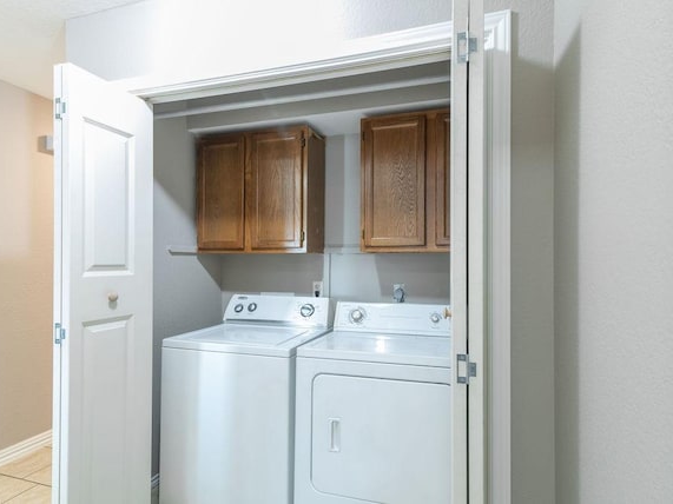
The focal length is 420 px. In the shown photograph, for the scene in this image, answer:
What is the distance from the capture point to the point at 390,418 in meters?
1.82

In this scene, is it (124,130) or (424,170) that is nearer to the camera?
(124,130)

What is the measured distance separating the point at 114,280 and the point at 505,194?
1572mm

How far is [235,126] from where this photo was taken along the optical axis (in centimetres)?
266

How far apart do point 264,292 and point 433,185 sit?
140 cm

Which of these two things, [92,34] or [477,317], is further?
[92,34]

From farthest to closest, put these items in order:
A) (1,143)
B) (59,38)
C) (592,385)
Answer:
1. (1,143)
2. (59,38)
3. (592,385)

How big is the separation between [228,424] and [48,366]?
185 cm

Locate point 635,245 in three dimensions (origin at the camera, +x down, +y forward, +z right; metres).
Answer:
(-0.01, 0.78, 0.56)

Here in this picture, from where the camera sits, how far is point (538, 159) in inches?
54.5

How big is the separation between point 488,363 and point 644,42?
3.17 ft

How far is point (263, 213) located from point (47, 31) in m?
1.48

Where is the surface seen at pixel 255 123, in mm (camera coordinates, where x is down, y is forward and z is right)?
(-809, 2598, -510)

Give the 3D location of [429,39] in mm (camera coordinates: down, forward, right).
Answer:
(-737, 1441, 323)

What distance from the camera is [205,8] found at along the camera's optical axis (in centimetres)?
181

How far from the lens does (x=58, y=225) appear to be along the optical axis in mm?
1562

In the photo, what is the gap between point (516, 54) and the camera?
1.40m

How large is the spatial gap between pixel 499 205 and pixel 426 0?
81cm

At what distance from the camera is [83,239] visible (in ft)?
5.26

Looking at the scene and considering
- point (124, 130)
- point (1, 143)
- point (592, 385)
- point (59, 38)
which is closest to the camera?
point (592, 385)

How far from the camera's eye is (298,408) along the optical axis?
6.47 feet

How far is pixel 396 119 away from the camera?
7.91 feet

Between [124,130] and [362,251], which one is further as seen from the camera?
[362,251]
